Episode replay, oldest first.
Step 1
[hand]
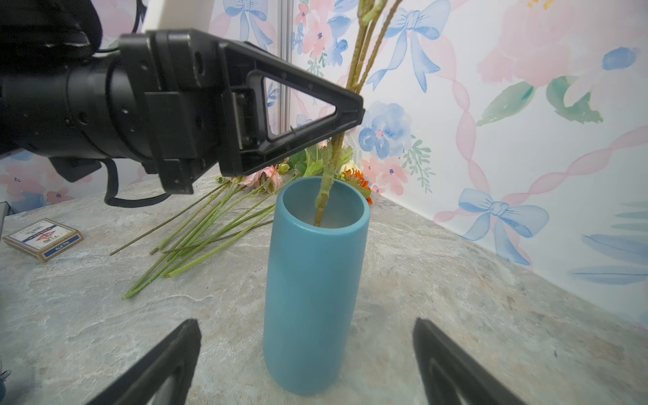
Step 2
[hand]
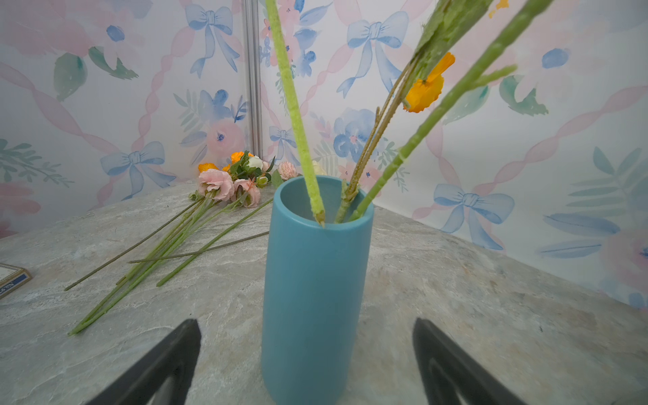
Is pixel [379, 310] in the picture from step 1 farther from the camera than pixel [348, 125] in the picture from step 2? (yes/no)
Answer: no
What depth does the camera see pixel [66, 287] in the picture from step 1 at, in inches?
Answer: 13.2
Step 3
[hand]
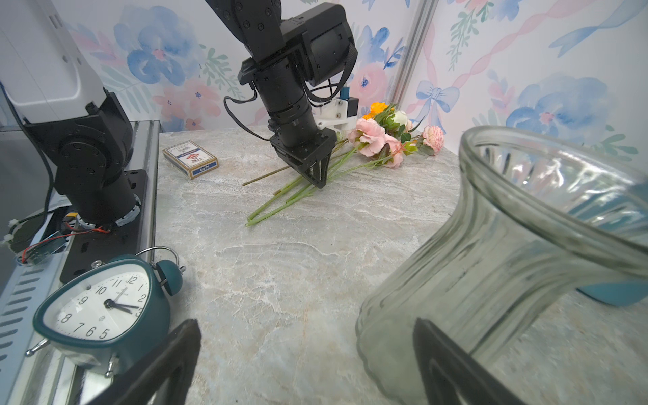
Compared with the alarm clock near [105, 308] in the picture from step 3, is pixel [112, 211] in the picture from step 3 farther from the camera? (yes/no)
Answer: yes
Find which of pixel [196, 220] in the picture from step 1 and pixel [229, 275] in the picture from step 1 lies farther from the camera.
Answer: pixel [196, 220] in the picture from step 1
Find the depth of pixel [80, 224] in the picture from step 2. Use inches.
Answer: 18.4
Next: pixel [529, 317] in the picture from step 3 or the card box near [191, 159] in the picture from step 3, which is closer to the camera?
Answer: pixel [529, 317] in the picture from step 3
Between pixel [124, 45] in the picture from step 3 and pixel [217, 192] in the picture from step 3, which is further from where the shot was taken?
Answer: pixel [124, 45] in the picture from step 3
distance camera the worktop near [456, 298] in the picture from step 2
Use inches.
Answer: 14.5
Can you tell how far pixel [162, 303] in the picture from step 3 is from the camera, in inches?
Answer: 8.8
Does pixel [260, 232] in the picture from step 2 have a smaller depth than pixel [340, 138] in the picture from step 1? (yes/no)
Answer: no
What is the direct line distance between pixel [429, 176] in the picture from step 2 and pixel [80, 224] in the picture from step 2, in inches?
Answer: 30.2
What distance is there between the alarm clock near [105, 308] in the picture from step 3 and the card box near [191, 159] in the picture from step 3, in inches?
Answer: 10.8
